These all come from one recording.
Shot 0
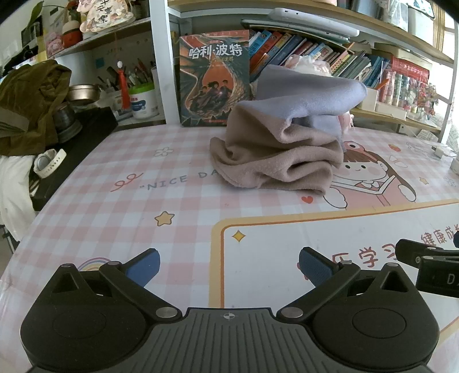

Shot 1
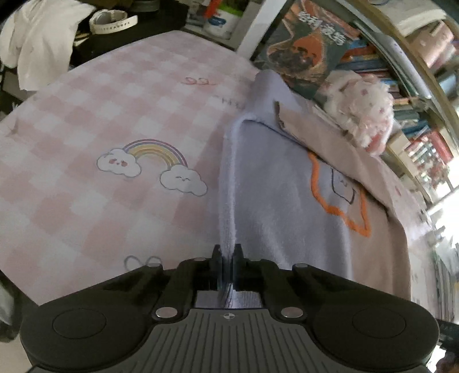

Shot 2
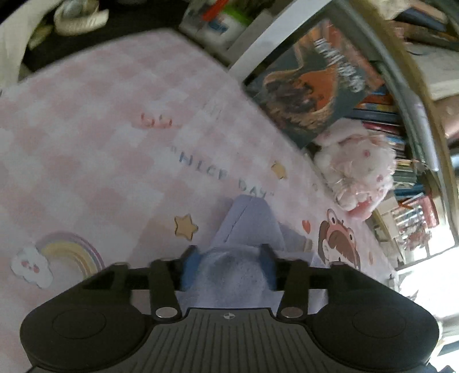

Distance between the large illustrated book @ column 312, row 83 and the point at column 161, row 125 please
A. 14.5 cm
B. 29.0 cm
B.

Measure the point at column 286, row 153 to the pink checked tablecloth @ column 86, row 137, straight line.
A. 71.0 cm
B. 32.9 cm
B.

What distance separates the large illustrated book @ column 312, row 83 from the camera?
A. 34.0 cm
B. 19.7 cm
A.

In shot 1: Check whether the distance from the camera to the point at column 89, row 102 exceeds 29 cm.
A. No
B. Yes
A.

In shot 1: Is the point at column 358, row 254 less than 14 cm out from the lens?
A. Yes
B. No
B.

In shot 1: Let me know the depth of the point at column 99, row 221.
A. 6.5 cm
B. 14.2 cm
B.

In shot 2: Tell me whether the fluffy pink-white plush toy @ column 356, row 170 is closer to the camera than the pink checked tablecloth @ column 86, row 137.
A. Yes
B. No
B.

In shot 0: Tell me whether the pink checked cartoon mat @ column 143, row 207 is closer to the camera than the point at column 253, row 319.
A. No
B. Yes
A.

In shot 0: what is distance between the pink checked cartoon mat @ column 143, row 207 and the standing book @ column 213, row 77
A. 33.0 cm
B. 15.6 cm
A.

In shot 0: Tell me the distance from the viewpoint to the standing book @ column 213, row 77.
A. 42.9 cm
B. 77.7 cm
A.

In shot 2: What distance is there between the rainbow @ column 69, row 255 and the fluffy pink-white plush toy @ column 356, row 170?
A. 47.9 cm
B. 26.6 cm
A.

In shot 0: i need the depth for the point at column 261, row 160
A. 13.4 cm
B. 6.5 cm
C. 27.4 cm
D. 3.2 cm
C.

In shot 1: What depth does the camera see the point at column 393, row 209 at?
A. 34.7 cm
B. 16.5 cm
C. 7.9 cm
A.

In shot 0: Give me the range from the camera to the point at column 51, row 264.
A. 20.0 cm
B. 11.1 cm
A.

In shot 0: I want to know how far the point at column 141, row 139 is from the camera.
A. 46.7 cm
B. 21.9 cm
A.

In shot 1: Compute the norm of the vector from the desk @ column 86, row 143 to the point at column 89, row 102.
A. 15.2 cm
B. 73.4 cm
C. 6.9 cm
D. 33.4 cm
C.

